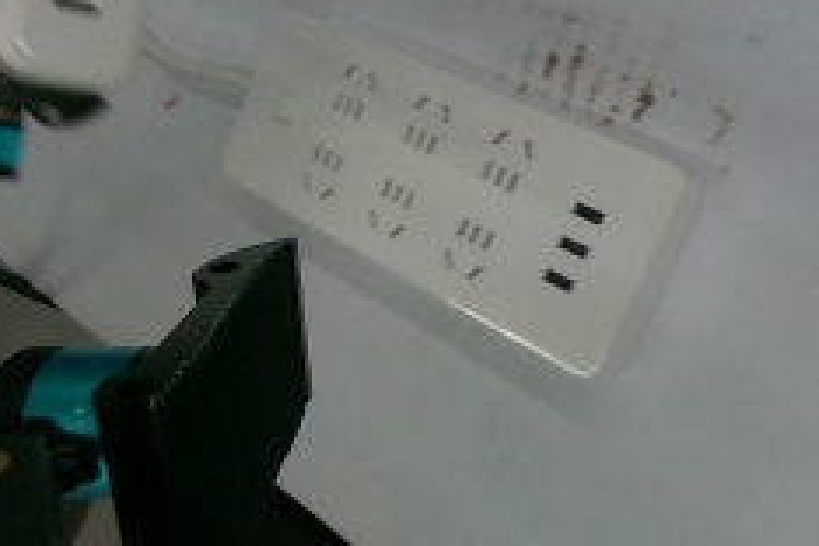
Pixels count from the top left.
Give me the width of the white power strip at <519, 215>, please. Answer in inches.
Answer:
approx. 3.5 inches
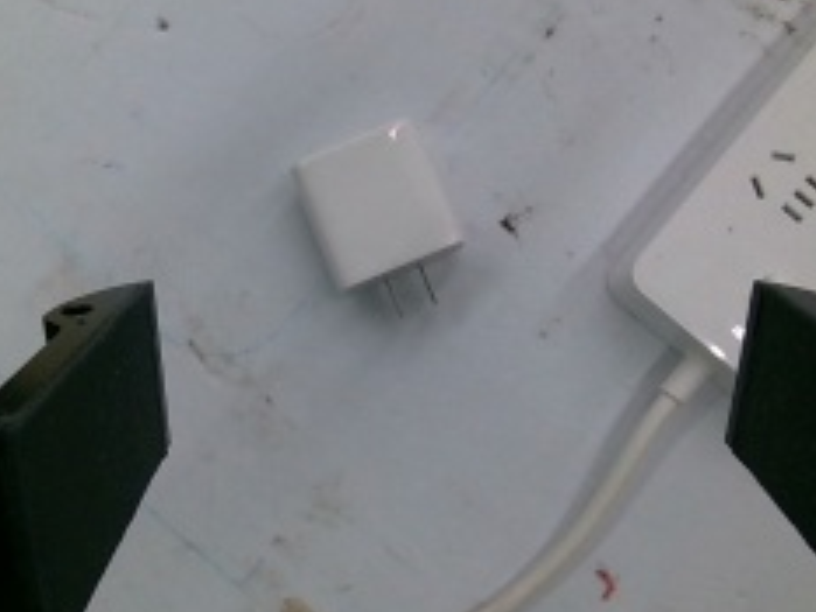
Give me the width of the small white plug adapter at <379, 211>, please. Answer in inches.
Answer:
approx. 1.8 inches
